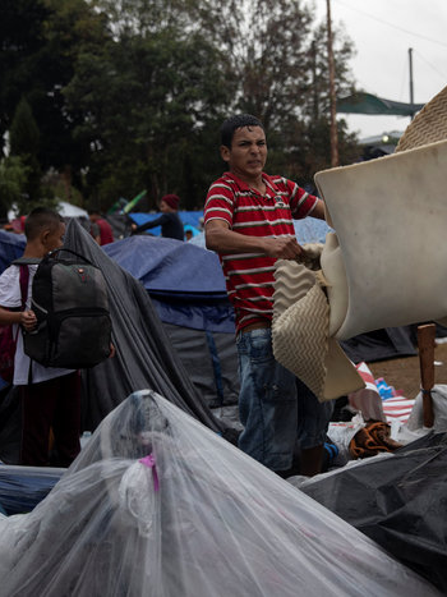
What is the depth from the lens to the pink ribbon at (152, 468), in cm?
198.5
